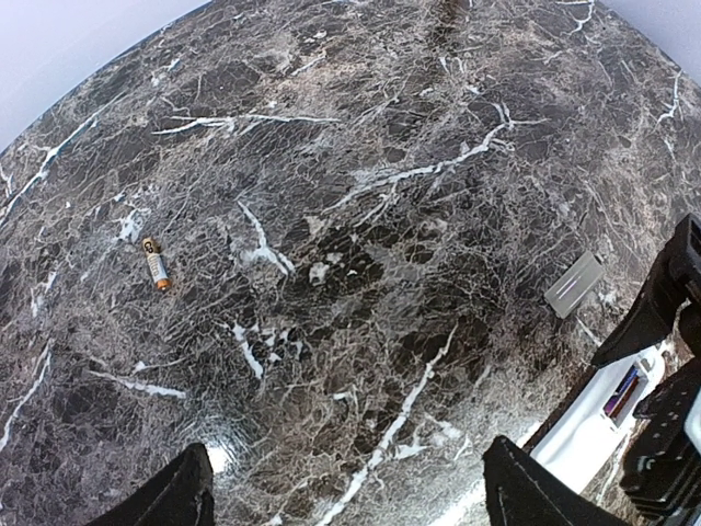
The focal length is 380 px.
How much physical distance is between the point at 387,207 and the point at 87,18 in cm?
42.5

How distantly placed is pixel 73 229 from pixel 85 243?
2.4 cm

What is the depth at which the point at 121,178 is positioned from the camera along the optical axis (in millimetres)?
286

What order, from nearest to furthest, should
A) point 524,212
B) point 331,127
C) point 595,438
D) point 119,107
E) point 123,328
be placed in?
point 595,438, point 123,328, point 524,212, point 331,127, point 119,107

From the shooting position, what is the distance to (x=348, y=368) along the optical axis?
0.23m

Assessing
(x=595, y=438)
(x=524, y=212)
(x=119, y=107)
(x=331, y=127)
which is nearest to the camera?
(x=595, y=438)

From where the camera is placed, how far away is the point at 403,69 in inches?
12.51

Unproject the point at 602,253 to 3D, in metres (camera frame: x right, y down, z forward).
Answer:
(0.211, -0.009, 0.252)

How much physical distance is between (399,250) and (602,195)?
196 mm

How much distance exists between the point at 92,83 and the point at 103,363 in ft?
1.06

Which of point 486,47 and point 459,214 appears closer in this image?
point 459,214

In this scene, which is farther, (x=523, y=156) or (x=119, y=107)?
(x=119, y=107)

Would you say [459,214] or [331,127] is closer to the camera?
[459,214]

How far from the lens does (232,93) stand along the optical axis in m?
0.31

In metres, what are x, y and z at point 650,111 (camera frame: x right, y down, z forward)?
(0.360, -0.178, 0.309)

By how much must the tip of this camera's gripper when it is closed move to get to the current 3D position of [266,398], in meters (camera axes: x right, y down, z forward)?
(-0.050, 0.031, 0.133)

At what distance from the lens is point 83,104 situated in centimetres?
32.3

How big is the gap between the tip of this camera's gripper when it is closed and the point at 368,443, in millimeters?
136

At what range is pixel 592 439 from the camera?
0.616 feet

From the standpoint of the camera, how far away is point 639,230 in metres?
0.26

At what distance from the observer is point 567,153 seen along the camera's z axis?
28.4 centimetres

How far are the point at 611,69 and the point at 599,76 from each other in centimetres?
3.6

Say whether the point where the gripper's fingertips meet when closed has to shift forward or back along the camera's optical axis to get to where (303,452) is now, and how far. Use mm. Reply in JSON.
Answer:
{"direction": "forward", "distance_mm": 121}

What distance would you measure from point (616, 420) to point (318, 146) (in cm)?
30.1

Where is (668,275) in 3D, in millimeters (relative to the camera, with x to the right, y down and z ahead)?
(160, 5, 135)

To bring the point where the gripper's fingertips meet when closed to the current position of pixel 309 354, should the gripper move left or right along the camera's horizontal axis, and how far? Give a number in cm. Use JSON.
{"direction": "left", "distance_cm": 2.3}

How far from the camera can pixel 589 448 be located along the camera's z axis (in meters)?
0.19
